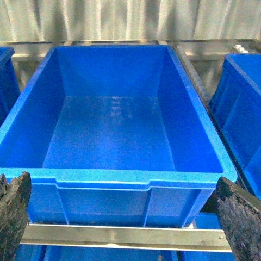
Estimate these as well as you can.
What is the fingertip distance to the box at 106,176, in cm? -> approximately 18.2 cm
